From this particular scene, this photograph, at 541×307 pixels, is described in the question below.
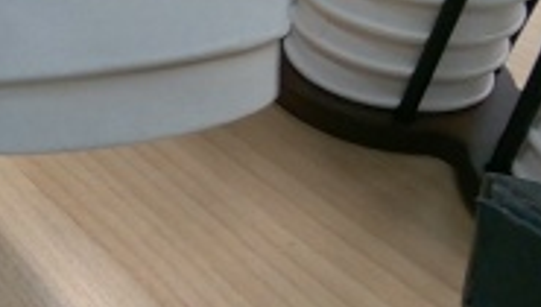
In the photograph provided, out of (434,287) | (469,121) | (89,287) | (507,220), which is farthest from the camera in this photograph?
(469,121)

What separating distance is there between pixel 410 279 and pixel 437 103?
0.077 metres

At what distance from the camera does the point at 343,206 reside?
0.732 ft

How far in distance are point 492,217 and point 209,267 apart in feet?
0.369

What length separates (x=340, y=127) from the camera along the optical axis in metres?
0.250

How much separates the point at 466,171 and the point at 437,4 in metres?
0.059

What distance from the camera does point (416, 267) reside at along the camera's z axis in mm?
207

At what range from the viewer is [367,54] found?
241 mm

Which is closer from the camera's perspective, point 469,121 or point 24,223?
point 24,223

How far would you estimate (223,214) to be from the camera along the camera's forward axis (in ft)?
0.684

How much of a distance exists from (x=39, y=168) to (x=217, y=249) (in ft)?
0.225

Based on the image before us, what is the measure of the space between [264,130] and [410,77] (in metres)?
0.055

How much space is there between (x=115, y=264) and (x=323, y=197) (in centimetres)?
7.7

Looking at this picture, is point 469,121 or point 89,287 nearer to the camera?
point 89,287

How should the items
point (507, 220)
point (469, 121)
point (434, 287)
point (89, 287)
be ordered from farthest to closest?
point (469, 121)
point (434, 287)
point (89, 287)
point (507, 220)

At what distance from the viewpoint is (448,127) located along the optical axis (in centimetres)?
25.0

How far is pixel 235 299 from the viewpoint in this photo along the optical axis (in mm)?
182

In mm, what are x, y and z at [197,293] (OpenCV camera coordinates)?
(-21, 40, 181)

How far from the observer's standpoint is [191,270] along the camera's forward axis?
0.188 m

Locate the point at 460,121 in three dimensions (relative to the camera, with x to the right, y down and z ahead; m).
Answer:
(0.069, -0.012, 0.255)

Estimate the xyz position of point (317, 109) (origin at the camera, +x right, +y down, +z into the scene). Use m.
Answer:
(0.017, -0.017, 0.252)

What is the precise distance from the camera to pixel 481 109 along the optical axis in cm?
26.3
